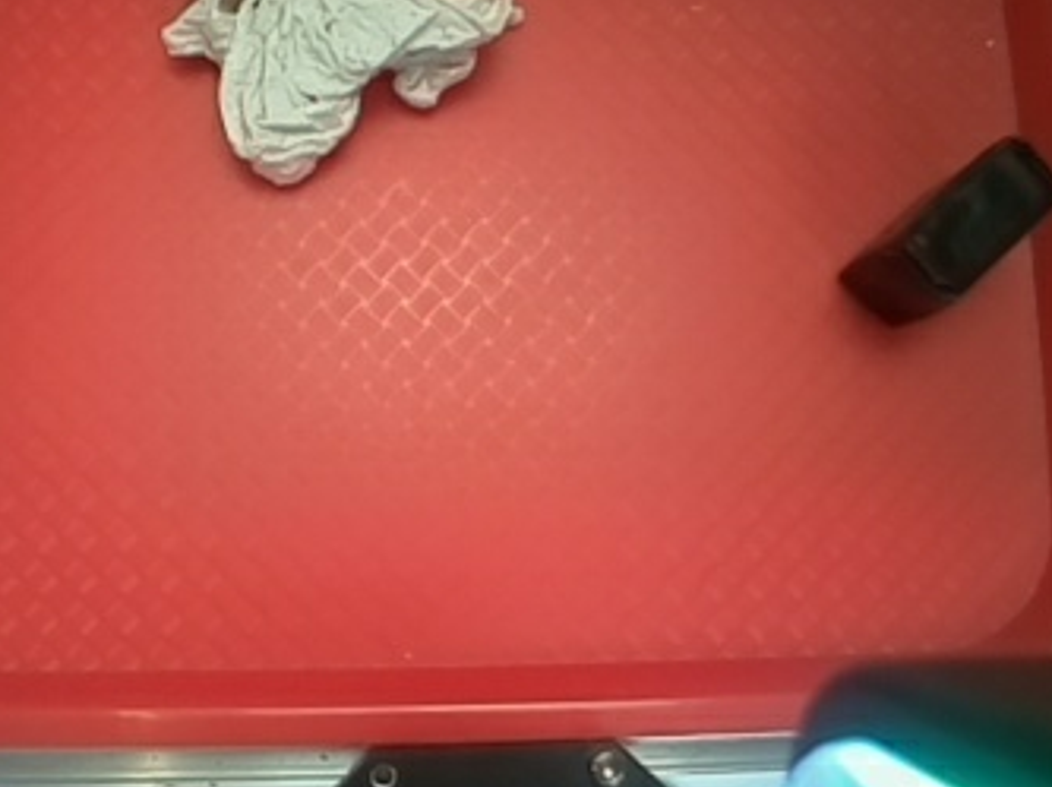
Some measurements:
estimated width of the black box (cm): 2.4
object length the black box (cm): 5.7
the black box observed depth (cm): 25.6
